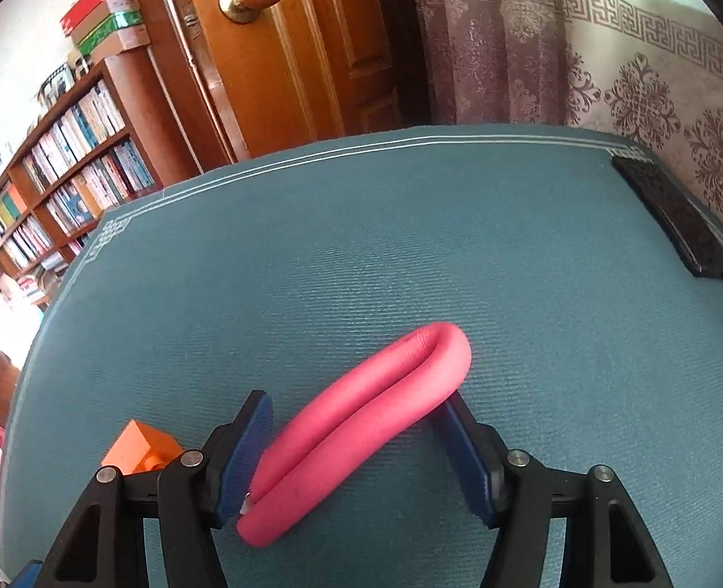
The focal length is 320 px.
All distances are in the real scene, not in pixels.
direct distance the spot at pixel x=592, y=321–the spot at pixel x=469, y=360:
9 cm.
less depth (the spot at pixel x=572, y=408 vs the spot at pixel x=470, y=437):
The spot at pixel x=470, y=437.
viewer distance to the spot at pixel x=527, y=274:
16 cm.
measured distance the spot at pixel x=572, y=408 to the spot at pixel x=470, y=437:
7 cm.
